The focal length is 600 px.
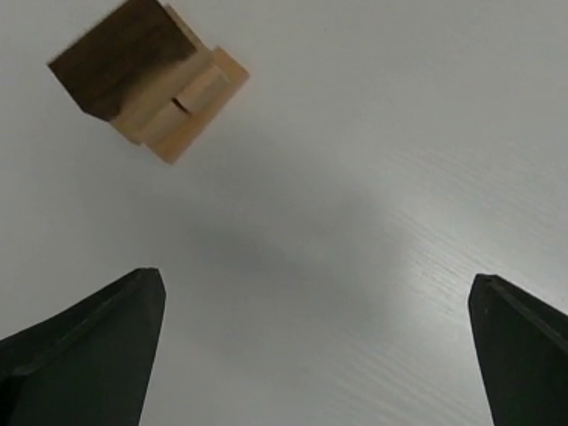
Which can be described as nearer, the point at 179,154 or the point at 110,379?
the point at 110,379

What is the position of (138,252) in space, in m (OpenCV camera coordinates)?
(-0.091, 0.025, 0.382)

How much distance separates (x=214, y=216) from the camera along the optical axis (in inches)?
14.86

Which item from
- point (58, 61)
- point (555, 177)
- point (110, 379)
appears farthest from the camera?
point (555, 177)

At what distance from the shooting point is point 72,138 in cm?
38.9

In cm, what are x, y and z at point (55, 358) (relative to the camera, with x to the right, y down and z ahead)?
(-3.5, 2.2, 9.4)

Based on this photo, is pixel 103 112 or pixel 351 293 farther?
pixel 351 293

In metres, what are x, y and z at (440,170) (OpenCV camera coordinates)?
(0.096, -0.026, 0.363)

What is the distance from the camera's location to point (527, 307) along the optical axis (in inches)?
4.48

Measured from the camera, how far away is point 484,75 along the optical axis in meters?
0.362

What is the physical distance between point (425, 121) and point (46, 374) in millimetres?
311

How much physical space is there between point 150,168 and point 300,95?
0.104 metres

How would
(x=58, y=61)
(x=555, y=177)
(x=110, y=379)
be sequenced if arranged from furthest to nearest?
1. (x=555, y=177)
2. (x=58, y=61)
3. (x=110, y=379)

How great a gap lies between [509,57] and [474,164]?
7.0 cm

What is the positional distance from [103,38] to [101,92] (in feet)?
0.083

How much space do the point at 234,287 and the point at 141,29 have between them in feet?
0.542

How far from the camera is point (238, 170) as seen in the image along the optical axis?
0.377 m

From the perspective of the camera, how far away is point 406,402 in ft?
1.185

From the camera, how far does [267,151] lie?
375 mm

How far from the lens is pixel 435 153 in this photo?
1.193 ft

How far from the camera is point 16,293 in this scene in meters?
0.390

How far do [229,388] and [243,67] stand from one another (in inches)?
7.83
